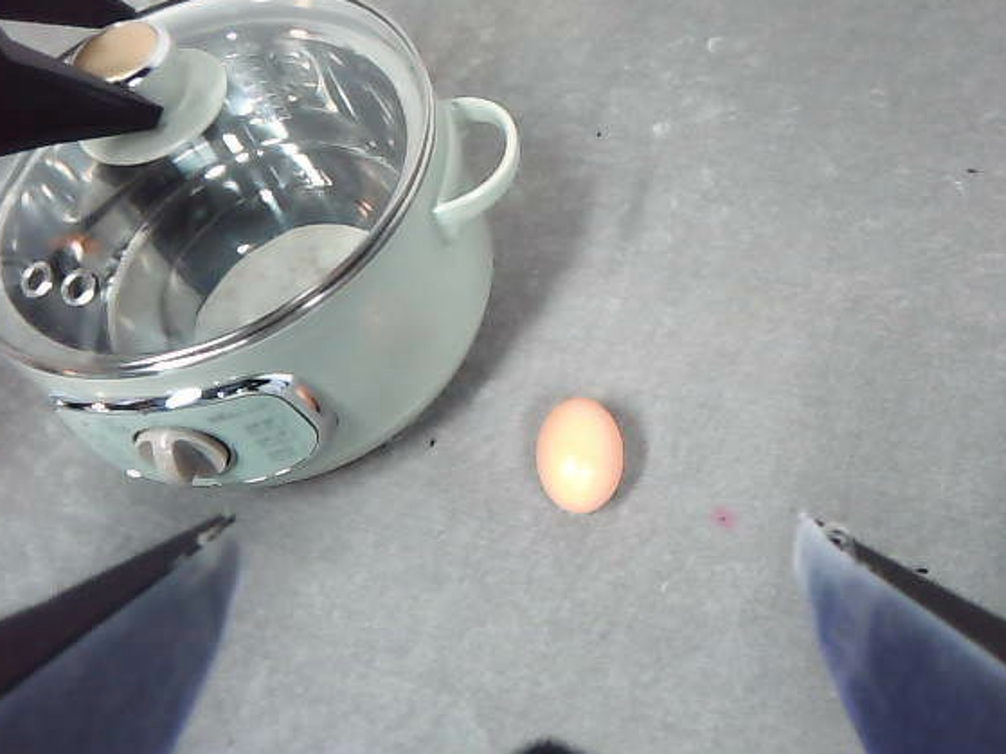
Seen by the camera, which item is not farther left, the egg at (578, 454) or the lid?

the egg

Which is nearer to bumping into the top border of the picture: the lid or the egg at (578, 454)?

the lid

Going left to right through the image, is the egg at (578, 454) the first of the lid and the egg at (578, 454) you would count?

no

